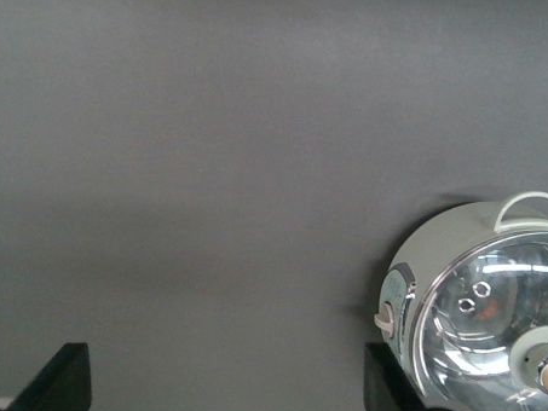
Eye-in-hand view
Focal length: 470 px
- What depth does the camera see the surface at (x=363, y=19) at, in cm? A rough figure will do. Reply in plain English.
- The camera is separated from the surface at (x=363, y=19) by 54 centimeters.
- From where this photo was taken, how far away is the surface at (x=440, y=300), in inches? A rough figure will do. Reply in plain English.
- The surface at (x=440, y=300) has a depth from the camera of 21 inches.
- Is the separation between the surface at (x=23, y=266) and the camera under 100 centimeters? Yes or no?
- yes
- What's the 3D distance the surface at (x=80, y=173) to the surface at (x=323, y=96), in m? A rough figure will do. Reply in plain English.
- Measured point to point, the surface at (x=80, y=173) and the surface at (x=323, y=96) are 0.32 meters apart.
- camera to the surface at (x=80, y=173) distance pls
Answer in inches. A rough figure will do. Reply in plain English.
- Relative to the camera, the surface at (x=80, y=173) sits at a depth of 23 inches.
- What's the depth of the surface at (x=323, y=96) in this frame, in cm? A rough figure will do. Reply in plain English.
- The surface at (x=323, y=96) has a depth from the camera of 56 centimeters.
